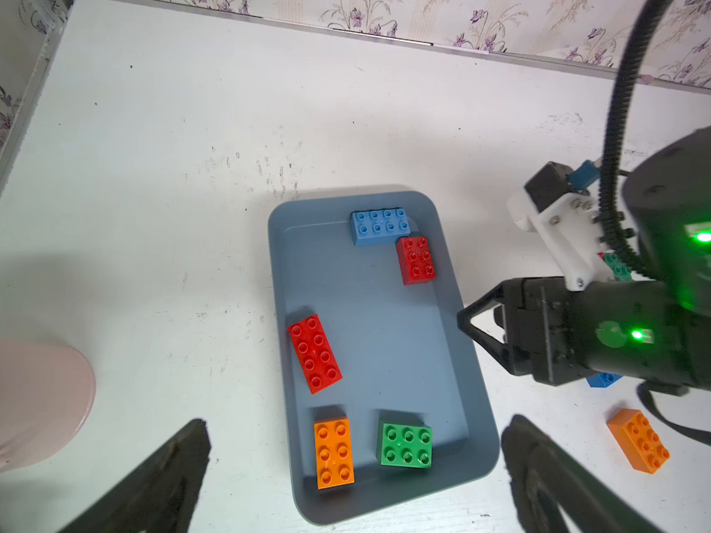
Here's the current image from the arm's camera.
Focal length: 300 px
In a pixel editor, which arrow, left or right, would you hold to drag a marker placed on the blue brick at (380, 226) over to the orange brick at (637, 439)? Right.
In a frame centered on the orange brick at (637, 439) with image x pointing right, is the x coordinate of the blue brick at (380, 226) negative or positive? Negative.
